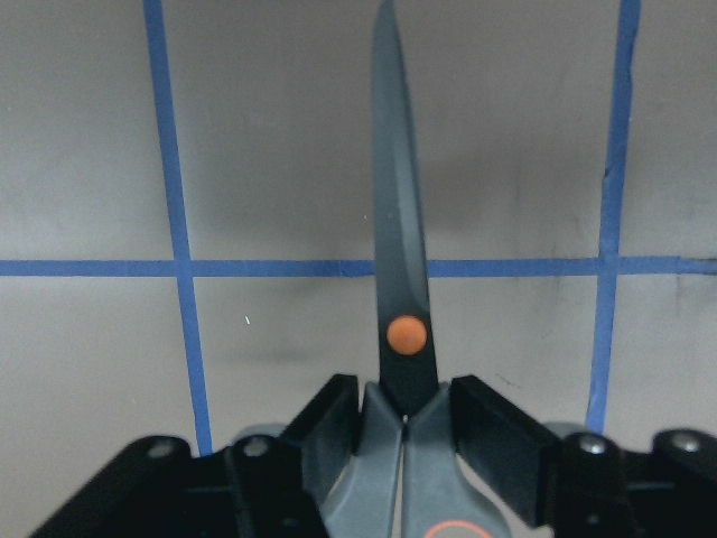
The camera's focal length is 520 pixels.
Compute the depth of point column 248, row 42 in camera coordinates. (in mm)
268 millimeters.
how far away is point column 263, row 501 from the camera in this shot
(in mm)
86 millimeters.
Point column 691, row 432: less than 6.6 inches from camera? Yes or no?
Yes.
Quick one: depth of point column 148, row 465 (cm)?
9.5 centimeters.
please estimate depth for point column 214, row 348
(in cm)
30.0 centimeters.
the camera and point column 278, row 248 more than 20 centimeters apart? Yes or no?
Yes.
